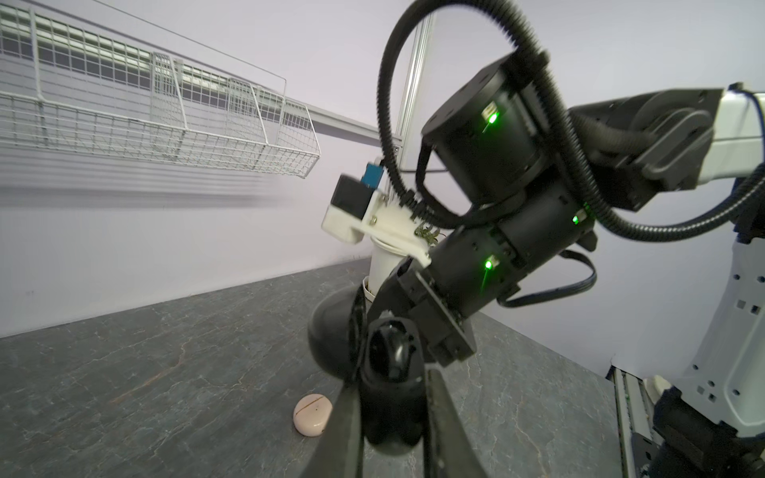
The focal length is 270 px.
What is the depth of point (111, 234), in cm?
44.8
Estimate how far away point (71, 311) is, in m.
0.43
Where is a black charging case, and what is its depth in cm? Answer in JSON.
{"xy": [393, 397], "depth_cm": 7.3}
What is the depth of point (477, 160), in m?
0.15
